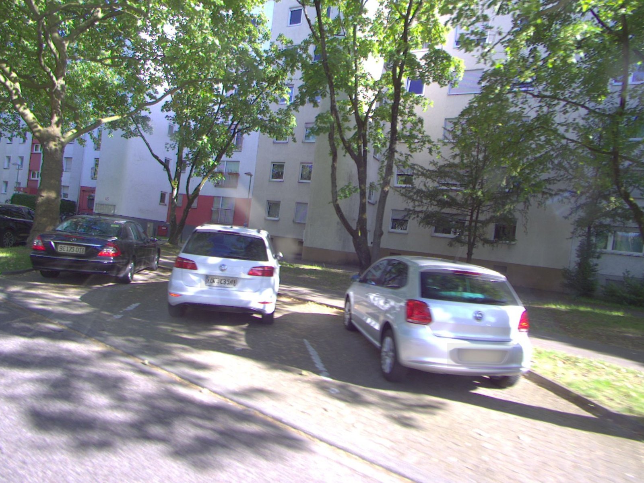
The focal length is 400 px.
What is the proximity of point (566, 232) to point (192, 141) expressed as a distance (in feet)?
65.2

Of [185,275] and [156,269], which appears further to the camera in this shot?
[156,269]

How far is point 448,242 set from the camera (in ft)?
76.6

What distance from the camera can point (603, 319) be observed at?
11.1 meters

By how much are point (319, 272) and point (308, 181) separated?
1349cm

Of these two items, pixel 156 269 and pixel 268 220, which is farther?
pixel 268 220

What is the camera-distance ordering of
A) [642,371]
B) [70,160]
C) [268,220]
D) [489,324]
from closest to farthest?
[489,324] → [642,371] → [268,220] → [70,160]

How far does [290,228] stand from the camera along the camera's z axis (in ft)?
93.5

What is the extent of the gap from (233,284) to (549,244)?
20.0m

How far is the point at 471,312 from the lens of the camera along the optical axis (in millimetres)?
4241

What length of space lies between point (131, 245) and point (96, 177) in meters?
34.7

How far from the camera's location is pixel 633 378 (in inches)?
222

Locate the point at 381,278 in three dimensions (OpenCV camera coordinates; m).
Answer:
(0.85, 0.51, 5.64)

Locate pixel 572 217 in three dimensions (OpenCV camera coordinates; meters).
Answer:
(13.12, -1.23, 20.49)

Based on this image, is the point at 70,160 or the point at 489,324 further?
the point at 70,160

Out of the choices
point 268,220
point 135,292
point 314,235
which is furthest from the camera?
point 268,220

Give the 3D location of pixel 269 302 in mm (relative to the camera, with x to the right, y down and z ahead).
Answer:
(-824, 923, 6290)

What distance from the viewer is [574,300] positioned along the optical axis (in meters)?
16.1

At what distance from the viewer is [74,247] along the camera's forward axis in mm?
8240

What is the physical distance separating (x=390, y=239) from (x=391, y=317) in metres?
20.6

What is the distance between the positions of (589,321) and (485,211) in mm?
12411

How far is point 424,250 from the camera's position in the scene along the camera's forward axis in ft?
78.6

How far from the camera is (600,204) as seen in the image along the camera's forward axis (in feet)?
57.2
